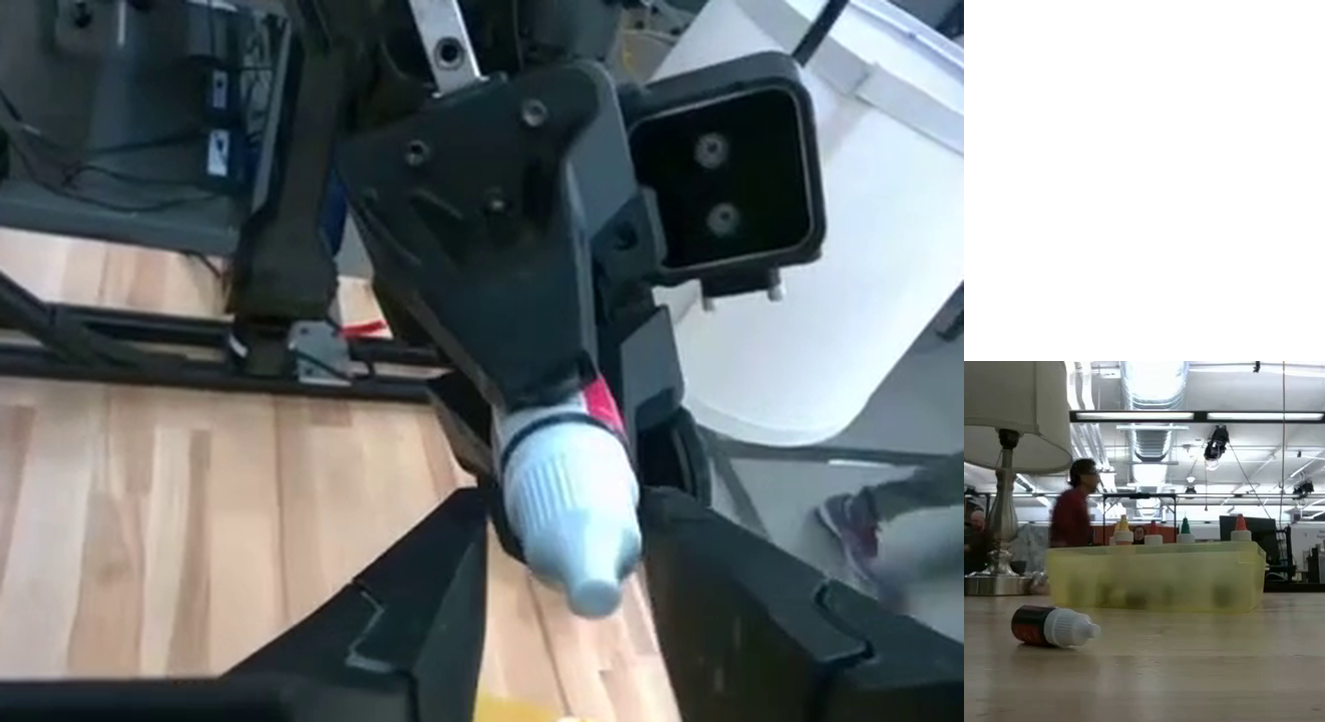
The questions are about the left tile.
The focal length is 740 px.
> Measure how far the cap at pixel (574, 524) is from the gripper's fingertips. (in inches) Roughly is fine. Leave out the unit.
1
